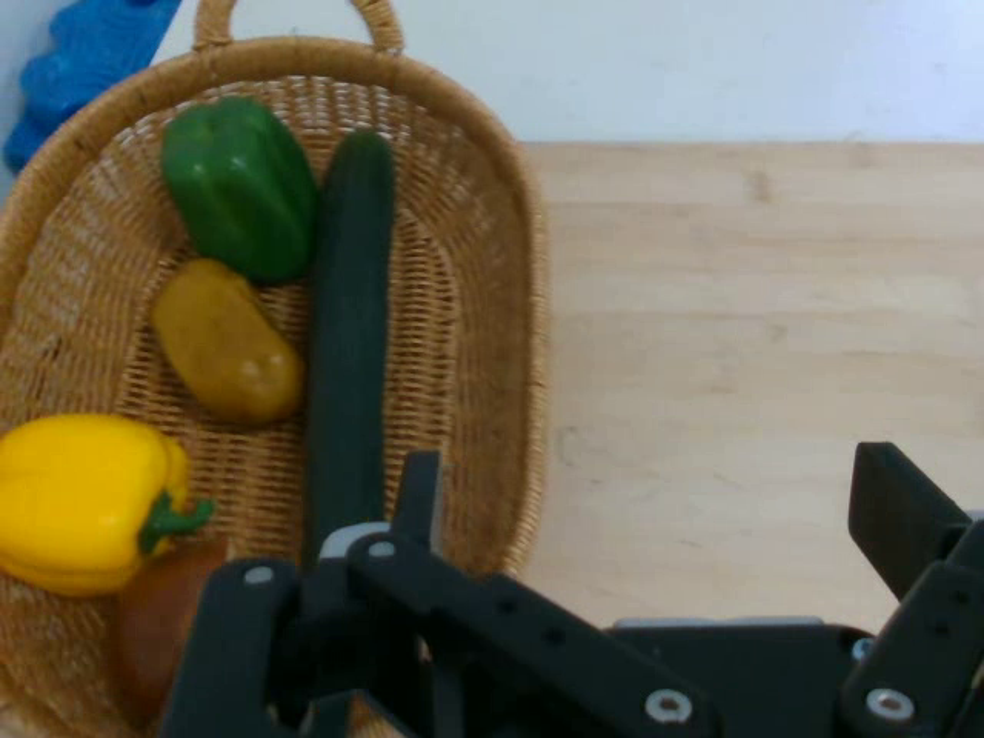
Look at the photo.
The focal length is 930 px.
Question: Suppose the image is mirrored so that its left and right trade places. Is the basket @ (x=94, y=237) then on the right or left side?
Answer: right

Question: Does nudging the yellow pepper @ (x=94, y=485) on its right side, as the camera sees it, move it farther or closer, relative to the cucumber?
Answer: farther

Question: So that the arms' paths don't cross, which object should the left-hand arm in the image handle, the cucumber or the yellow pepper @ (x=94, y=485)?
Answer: the yellow pepper

